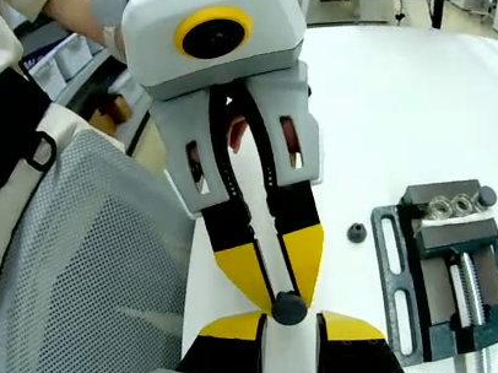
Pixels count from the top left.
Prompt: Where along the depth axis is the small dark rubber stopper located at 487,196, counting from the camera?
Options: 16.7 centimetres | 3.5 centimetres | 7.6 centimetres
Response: 16.7 centimetres

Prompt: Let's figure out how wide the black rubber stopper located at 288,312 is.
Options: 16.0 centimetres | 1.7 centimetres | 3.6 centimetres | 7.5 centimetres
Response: 1.7 centimetres

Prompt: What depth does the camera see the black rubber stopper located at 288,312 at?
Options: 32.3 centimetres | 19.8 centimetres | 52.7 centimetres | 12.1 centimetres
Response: 12.1 centimetres

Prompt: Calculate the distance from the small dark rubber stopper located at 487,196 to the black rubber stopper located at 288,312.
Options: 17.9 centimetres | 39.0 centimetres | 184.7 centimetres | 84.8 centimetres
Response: 17.9 centimetres

